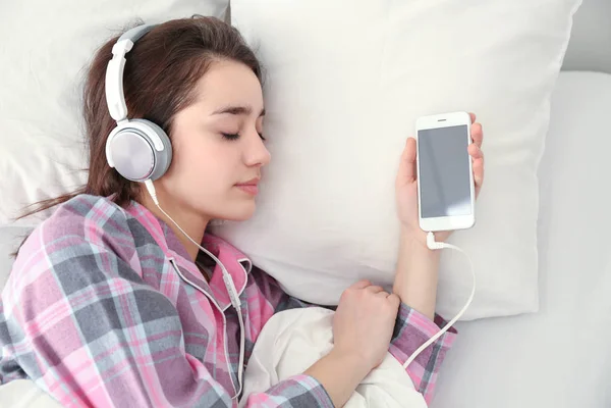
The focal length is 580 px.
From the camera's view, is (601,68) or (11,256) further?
(601,68)

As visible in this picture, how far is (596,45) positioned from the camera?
1377 millimetres

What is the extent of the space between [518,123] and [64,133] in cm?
91

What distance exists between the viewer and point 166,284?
1019 mm

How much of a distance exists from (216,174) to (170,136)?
4.2 inches

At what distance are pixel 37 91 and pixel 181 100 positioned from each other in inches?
15.8

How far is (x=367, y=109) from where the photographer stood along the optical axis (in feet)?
3.53

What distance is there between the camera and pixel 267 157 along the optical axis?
107cm

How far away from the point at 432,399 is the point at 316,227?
0.39 m

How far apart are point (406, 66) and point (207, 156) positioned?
0.39 meters

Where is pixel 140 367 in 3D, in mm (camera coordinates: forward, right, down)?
(849, -241, 238)

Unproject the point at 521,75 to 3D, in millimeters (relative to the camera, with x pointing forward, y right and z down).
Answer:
(1041, 386, -228)

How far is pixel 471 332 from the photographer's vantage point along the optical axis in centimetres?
113

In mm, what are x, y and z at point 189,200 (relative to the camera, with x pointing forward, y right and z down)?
(1079, -213, -7)

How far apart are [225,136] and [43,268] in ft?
1.23

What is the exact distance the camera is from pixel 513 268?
42.2 inches

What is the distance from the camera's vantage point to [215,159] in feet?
3.38

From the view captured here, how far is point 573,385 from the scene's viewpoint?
1.01 m

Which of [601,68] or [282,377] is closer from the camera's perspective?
[282,377]

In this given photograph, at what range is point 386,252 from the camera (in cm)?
111

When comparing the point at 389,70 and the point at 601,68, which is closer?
the point at 389,70
